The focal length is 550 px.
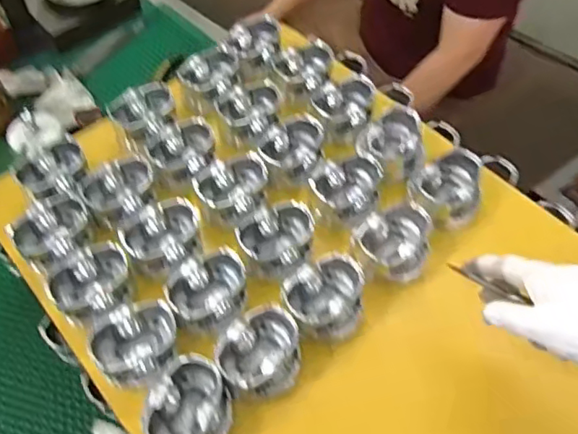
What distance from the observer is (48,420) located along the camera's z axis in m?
0.659

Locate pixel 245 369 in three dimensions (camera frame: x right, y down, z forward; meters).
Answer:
(-0.042, 0.145, 0.518)

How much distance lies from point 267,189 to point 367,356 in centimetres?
22.3

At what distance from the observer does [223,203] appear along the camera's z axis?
59.8 centimetres

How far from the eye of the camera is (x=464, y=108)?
2.186 m

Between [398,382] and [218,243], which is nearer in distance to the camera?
[398,382]

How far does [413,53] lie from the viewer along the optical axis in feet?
3.308

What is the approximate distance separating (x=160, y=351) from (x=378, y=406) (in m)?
0.213

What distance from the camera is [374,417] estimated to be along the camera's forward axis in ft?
1.681

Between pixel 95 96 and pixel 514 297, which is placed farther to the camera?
pixel 95 96

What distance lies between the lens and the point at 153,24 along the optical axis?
1041 millimetres

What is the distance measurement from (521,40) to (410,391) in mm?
1829

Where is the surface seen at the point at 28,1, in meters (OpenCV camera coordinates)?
(-0.470, -0.389, 0.957)

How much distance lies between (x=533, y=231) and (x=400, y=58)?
0.544 m

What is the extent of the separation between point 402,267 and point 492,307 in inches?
4.17

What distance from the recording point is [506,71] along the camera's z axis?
2.082 m

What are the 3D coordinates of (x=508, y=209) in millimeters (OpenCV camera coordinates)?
(245, -8, 628)

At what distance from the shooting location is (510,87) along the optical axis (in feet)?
6.884

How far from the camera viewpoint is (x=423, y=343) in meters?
0.558

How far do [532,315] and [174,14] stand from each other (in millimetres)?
907

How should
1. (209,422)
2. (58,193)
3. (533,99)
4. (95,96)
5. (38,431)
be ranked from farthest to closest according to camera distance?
(533,99)
(95,96)
(38,431)
(58,193)
(209,422)

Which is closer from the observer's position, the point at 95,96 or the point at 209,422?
the point at 209,422

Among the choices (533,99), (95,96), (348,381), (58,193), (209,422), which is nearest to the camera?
(209,422)
